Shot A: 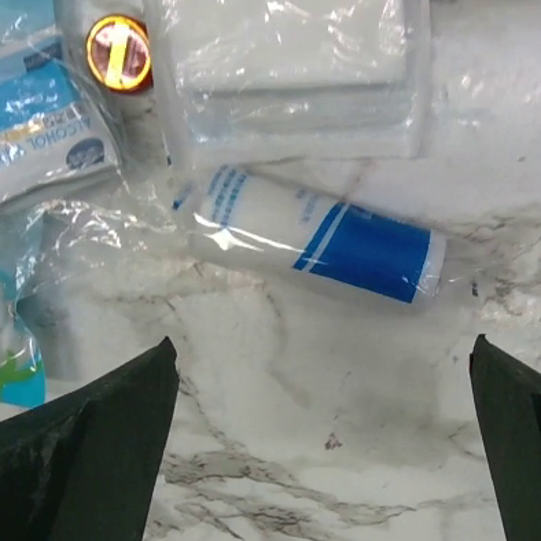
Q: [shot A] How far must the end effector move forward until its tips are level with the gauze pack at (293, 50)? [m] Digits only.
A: 0.087
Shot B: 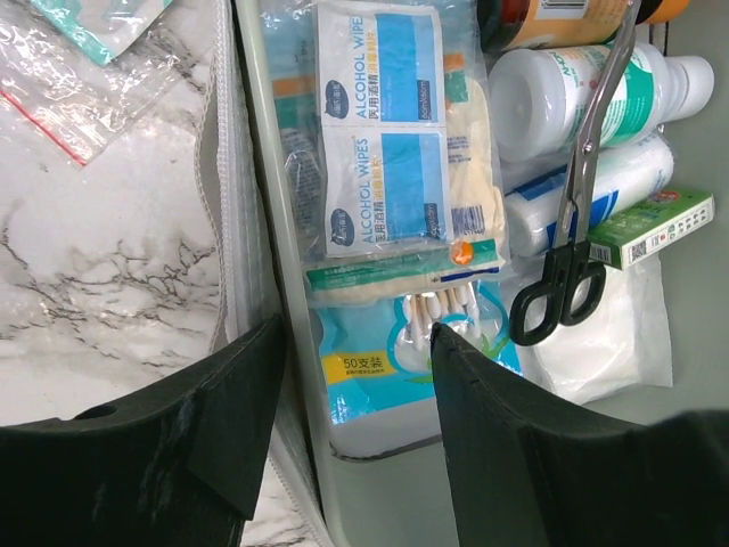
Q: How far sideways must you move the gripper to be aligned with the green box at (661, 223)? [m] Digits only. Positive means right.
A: 0.139
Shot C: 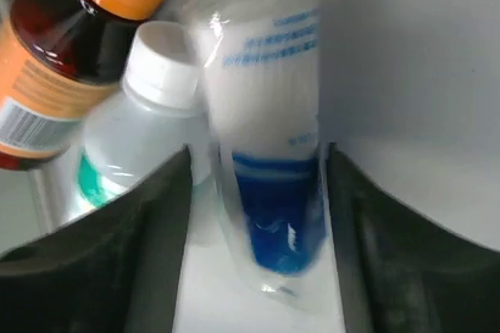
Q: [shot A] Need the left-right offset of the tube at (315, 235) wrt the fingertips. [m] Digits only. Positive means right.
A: -0.004
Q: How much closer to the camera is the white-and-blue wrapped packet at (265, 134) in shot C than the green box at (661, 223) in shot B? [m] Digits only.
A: 0.079
